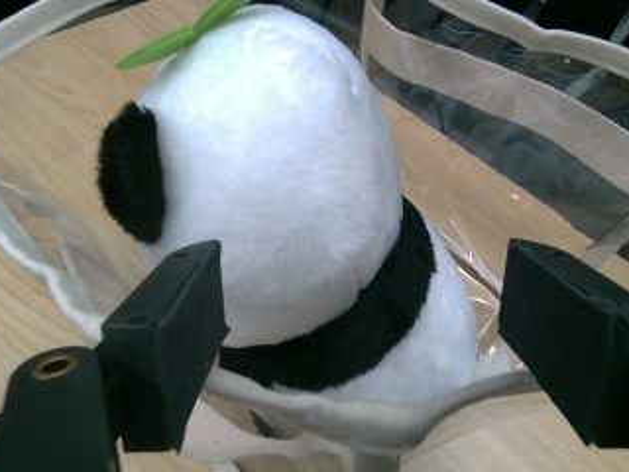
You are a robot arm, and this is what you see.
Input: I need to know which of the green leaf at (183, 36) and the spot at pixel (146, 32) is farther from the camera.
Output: The spot at pixel (146, 32), it's more distant.
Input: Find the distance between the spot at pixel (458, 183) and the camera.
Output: Looks like 40.8 cm.
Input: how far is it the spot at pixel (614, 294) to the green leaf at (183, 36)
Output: That's roughly 13.9 cm.
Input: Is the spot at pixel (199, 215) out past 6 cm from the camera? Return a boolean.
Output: true
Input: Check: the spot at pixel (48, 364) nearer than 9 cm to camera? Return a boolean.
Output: true
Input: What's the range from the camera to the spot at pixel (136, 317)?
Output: I'd say 6.7 cm.
